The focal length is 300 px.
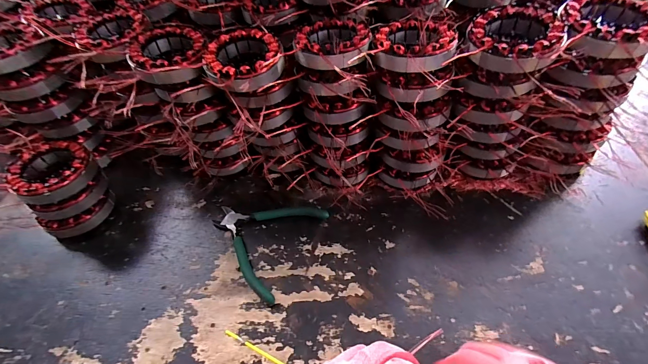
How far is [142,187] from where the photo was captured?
45.8cm

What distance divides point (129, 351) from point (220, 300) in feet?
0.32

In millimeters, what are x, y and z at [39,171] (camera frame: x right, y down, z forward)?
(-361, -14, 387)

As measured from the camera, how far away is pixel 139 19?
372mm

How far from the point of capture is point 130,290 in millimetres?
357

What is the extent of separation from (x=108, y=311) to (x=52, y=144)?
22.7cm

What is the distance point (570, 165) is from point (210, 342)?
482mm

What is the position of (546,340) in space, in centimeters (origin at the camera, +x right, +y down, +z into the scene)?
(21.4, 15.2, 29.3)

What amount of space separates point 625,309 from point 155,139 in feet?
1.99

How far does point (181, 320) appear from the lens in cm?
33.3

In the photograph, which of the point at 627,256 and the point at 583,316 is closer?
the point at 583,316

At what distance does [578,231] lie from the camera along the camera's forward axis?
0.36 metres

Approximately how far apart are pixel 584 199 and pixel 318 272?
13.77 inches

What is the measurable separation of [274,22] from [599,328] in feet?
1.60

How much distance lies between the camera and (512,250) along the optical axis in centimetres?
35.6

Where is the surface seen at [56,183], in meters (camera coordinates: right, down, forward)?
(-0.307, 0.002, 0.350)

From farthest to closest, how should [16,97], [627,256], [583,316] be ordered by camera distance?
[16,97] → [627,256] → [583,316]

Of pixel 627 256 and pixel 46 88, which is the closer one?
pixel 627 256

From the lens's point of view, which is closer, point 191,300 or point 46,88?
point 191,300

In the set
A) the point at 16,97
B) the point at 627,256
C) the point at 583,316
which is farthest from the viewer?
the point at 16,97

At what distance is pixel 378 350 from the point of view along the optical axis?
23.7cm

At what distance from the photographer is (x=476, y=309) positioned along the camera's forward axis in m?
0.32

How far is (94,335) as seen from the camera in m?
0.33
